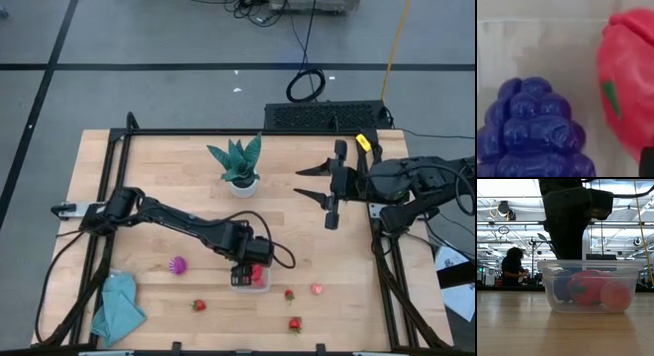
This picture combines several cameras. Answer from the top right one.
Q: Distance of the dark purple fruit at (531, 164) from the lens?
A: ~4.4 in
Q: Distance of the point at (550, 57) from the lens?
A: ~6.0 in
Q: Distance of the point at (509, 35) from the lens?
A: ~5.9 in
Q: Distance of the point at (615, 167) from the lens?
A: ~6.2 in
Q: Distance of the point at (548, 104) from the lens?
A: ~4.8 in
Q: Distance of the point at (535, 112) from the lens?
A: ~4.7 in
